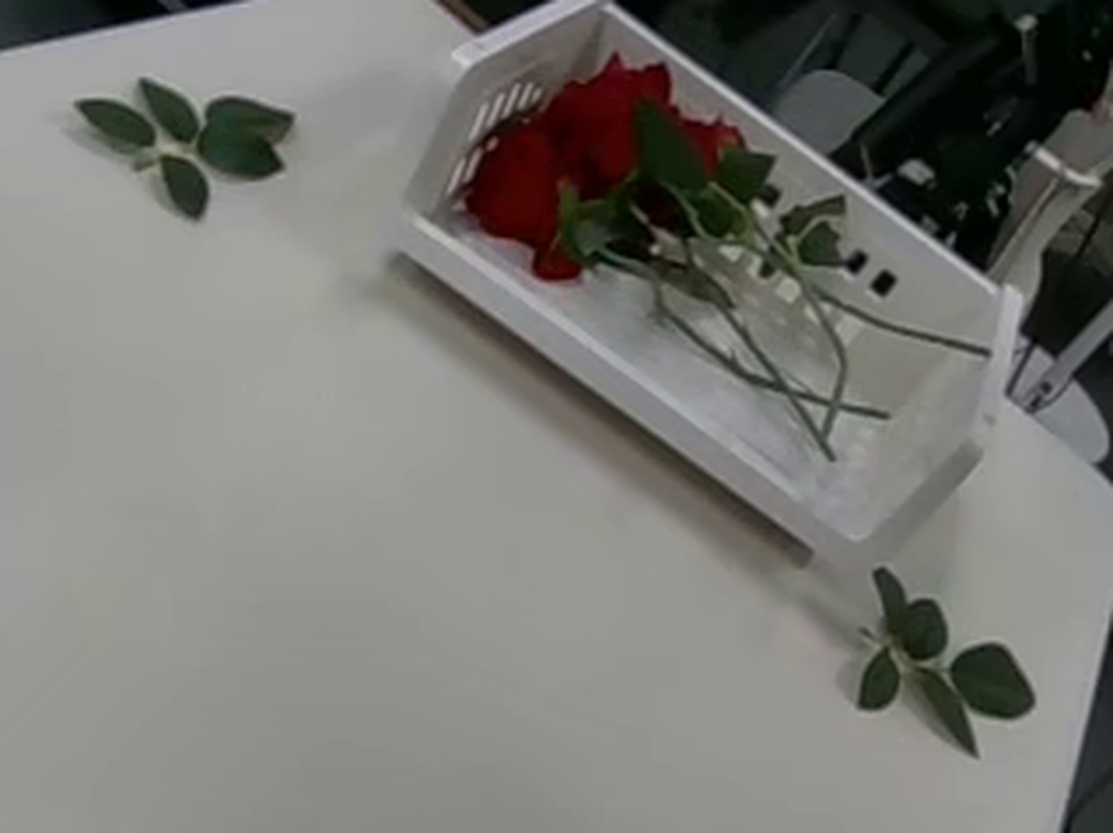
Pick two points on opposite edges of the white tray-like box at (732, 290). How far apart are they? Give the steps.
Physical size ≈ 36.0 cm
Edges: (450, 81), (970, 466)
Size in pixels = √((970 - 450)² + (466 - 81)²) = 647 px
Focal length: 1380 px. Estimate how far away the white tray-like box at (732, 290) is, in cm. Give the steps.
Distance = focal length × physical size / size in pixels = 1380 × 36.0 / 647 = 76.8 cm
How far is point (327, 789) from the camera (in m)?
0.542
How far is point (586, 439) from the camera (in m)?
0.792
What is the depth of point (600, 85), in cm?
86.3
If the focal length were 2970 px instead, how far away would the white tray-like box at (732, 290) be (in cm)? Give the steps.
Distance = focal length × physical size / size in pixels = 2970 × 36.0 / 647 = 165.3 cm
